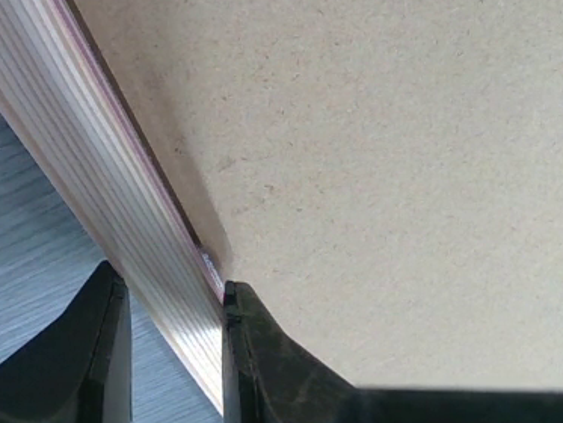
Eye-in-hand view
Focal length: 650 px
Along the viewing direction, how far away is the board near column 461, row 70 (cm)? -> It's about 14.8 cm away.
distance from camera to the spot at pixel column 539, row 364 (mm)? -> It's 268 mm away.
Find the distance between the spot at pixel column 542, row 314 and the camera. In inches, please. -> 9.4 in or so.
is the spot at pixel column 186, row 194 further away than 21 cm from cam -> Nope
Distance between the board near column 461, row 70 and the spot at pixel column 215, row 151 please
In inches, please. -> About 2.2 in, straight-line.
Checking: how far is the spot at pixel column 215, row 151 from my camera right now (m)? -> The depth is 0.139 m.
